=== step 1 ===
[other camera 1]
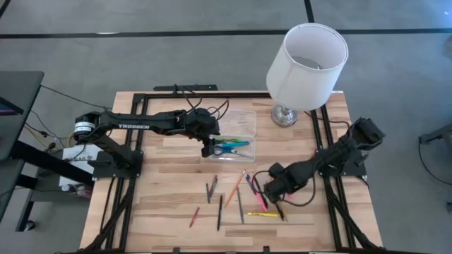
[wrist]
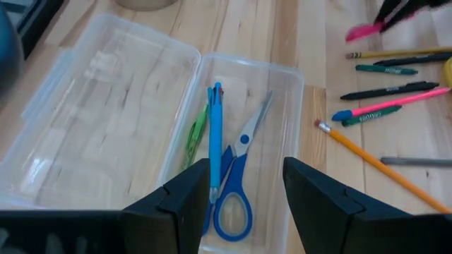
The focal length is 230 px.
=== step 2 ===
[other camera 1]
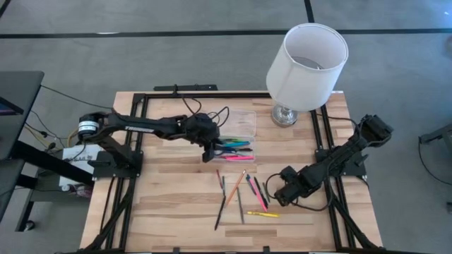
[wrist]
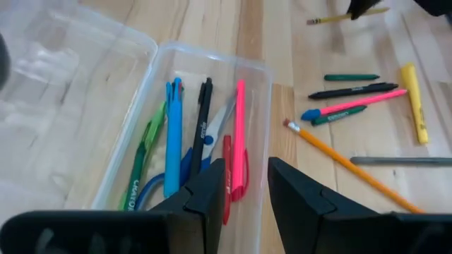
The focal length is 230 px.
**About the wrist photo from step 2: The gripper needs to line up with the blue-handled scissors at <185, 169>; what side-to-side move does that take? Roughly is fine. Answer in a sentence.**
To line the gripper up with the blue-handled scissors at <185, 169>, it needs to move 2 in left.

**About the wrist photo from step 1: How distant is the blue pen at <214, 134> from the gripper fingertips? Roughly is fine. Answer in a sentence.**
The blue pen at <214, 134> lies roughly 6 in from the fingertips.

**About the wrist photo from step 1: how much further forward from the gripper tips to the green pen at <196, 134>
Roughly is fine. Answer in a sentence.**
Looking down the gripper's axis, the fingertips are behind the green pen at <196, 134> by 6 in.

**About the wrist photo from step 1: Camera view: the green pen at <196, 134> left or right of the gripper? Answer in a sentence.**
Measured against the claw, the green pen at <196, 134> lies left.

